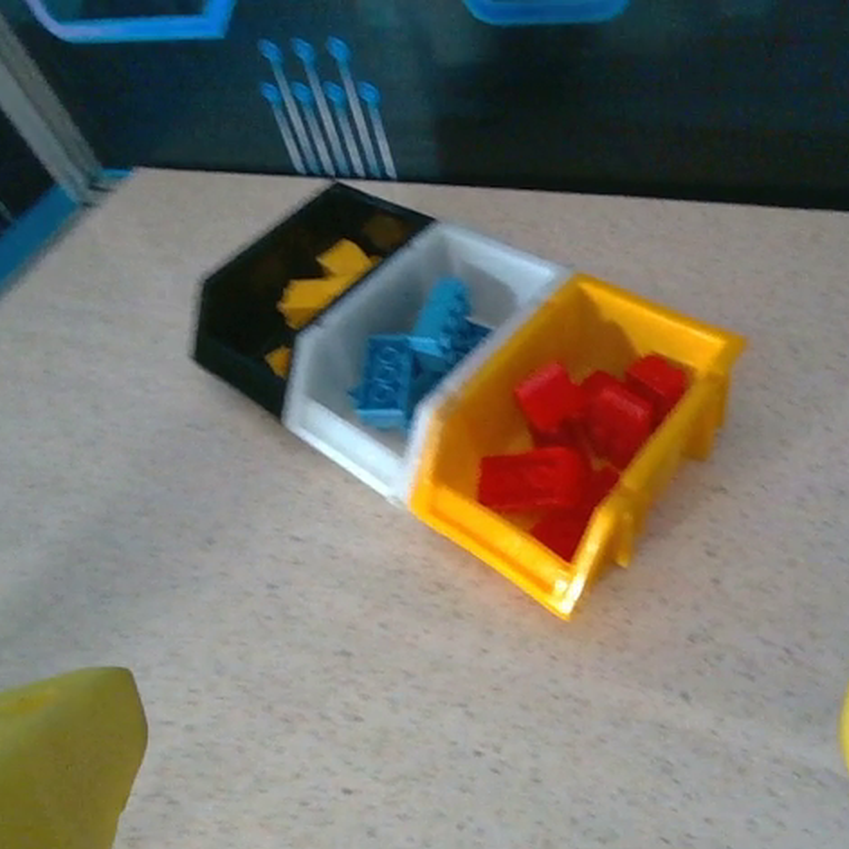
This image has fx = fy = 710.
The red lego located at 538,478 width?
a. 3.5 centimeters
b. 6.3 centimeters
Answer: a
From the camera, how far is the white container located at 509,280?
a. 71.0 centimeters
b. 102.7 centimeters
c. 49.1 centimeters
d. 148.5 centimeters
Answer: c
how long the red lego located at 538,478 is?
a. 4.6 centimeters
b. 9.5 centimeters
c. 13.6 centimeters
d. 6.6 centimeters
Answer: d
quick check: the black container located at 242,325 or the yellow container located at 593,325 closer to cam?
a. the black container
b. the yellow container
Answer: b
